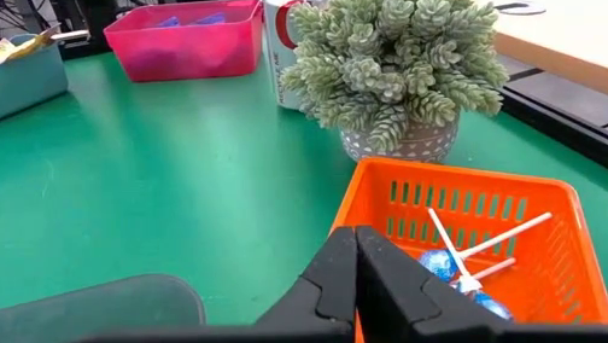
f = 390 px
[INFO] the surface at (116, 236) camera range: 27.1 centimetres
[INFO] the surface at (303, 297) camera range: 6.6 centimetres
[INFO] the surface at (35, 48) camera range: 47.7 centimetres
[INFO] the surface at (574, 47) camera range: 45.0 centimetres
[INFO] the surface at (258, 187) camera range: 30.3 centimetres
